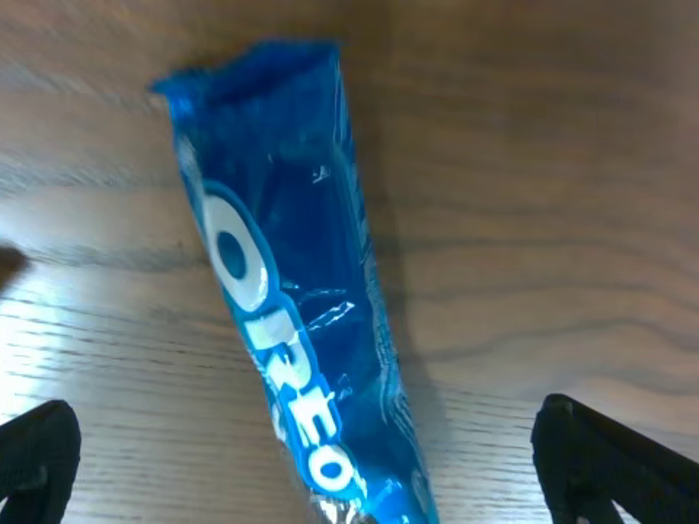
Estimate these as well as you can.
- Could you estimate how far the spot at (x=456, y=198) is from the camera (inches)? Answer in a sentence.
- The camera sees the spot at (x=456, y=198) at a depth of 6.4 inches.
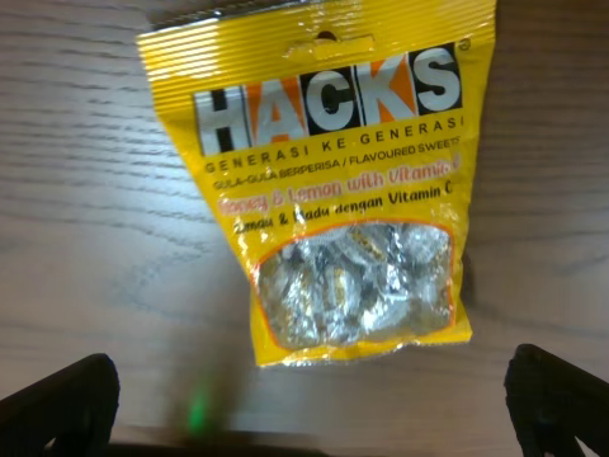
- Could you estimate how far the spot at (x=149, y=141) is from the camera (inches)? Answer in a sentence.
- The camera sees the spot at (x=149, y=141) at a depth of 6.3 inches.
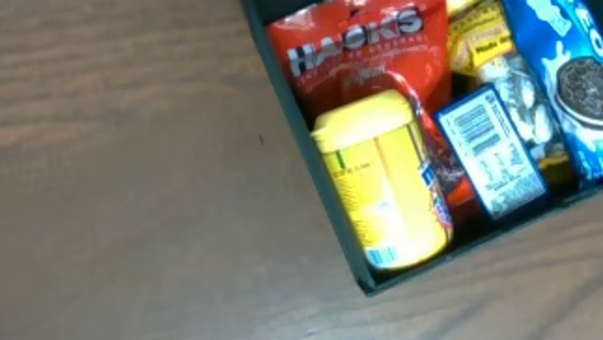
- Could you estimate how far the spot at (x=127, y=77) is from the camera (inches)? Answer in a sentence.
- The camera sees the spot at (x=127, y=77) at a depth of 16.2 inches.
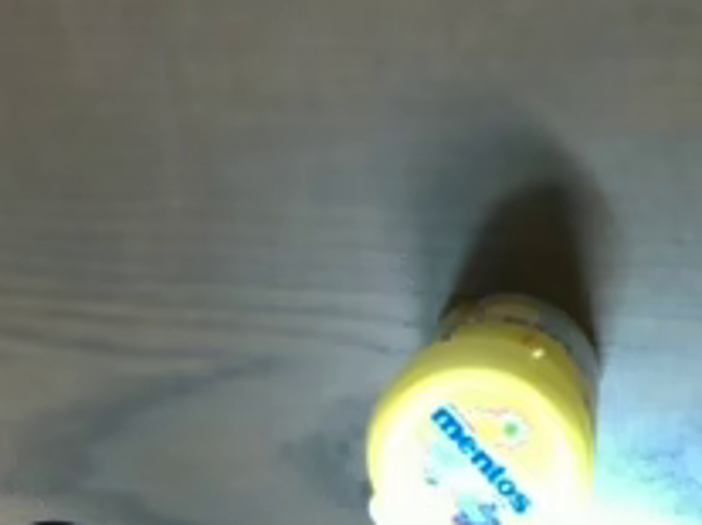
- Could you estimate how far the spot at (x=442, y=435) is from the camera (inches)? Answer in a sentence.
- The camera sees the spot at (x=442, y=435) at a depth of 10.6 inches.
